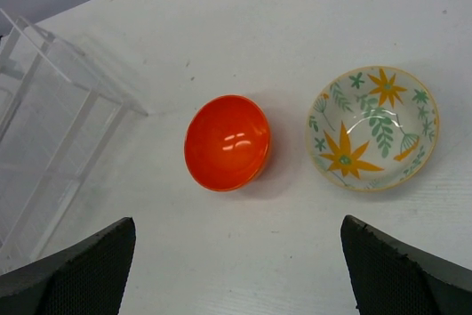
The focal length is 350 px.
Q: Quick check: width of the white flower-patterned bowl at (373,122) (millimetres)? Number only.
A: 119
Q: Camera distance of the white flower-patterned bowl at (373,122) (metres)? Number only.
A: 0.368
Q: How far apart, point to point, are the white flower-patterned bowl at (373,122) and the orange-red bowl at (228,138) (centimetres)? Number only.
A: 16.8
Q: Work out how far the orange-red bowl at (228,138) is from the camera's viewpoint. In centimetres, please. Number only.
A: 42.9
